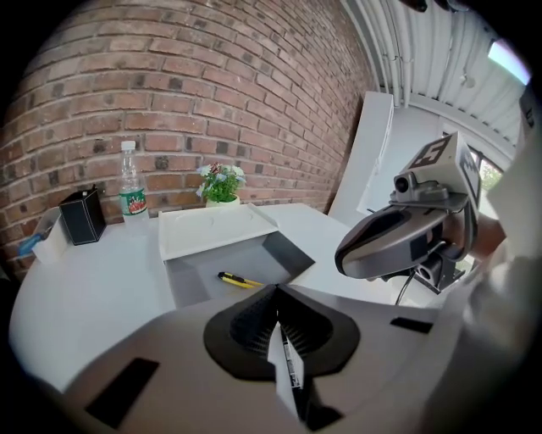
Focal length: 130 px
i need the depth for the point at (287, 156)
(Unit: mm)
620

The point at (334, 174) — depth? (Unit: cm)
111.5

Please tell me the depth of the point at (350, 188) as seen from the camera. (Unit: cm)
108.7

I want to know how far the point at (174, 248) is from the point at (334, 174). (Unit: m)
1.292

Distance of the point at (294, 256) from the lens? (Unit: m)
0.275

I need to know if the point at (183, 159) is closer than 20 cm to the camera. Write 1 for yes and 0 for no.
0

